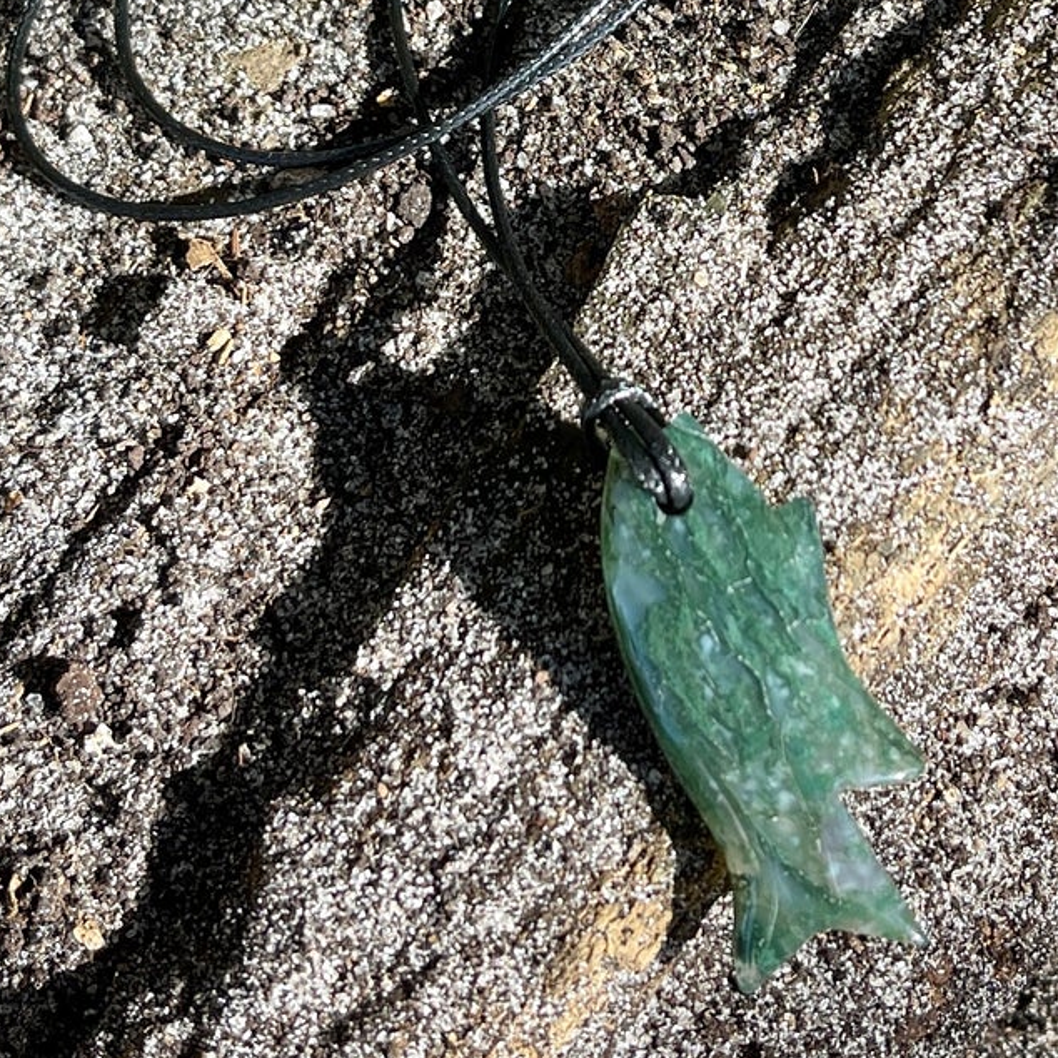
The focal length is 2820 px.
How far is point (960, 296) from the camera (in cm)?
23.7
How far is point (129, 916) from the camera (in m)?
0.234
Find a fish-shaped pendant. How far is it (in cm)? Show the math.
Pixel: (758, 700)
Opposite edges: (671, 426), (840, 932)
Size in pixels = sqrt((840 - 671)^2 + (932 - 426)^2) = 533 px
Actual size ≈ 4.3 cm
Depth = focal length * actual size / size in pixels = 2820 * 4.3 / 533 = 22.8 cm
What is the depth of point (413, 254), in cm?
25.0
